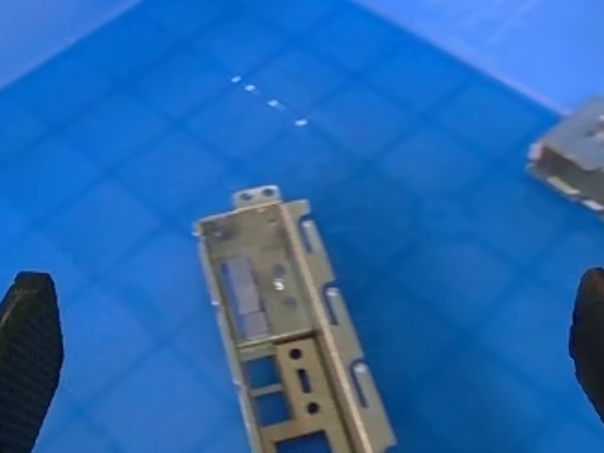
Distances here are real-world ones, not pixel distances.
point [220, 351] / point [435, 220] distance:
3.4 inches
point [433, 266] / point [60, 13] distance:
7.1 inches
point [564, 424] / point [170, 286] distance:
5.0 inches
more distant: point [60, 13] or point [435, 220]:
point [60, 13]
